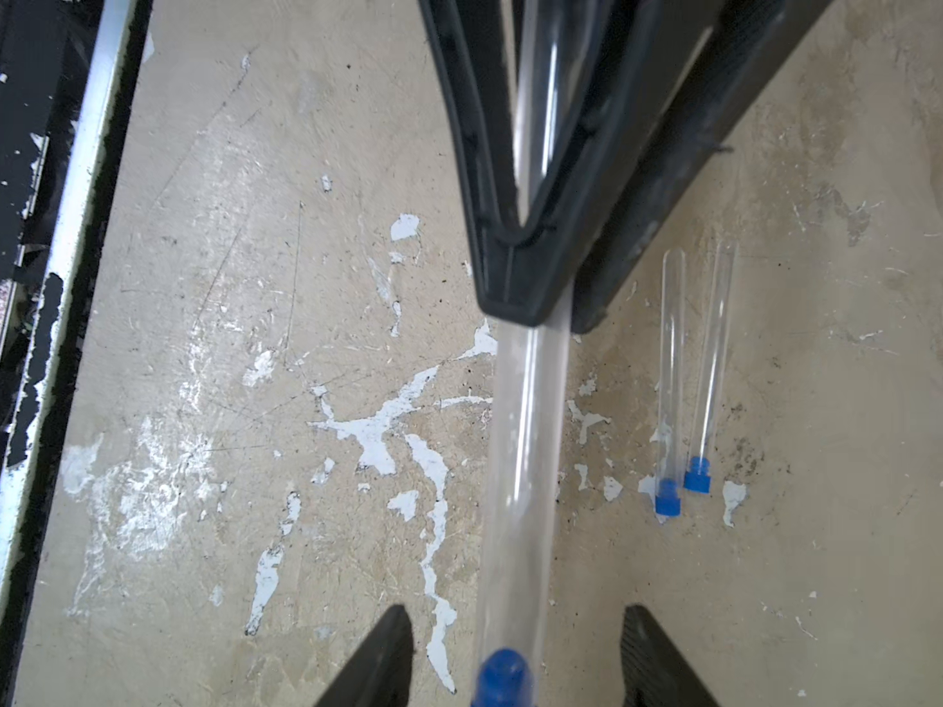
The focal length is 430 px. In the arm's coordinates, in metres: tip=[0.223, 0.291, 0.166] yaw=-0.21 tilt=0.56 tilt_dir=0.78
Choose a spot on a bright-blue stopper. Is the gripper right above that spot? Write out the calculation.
Bright-blue stopper: at (502, 698)
Where the gripper would land: (518, 631)
Gap right in the image ≈ -0.005 m
Gap up in the image ≈ -0.010 m
Image right, in the arm's axes = (cos(yaw), sin(yaw)) = (cos(-0.21), sin(-0.21)) = (0.978, -0.208)
Image up, in the arm's axes = (-sin(yaw), cos(yaw)) = (0.208, 0.978)
Move = gap right · image right + gap up · image up = -0.005 · (0.978, -0.208) + (-0.010) · (0.208, 0.978) = (-0.007, -0.009) m
Goal = tip + move = (0.223, 0.291) + (-0.007, -0.009) = (0.216, 0.282) m
Length of the move = √((-0.007)² + (-0.009)²) = 0.011 m
Lined up (within 0.02 m)? 0.011 < 0.02, so yes
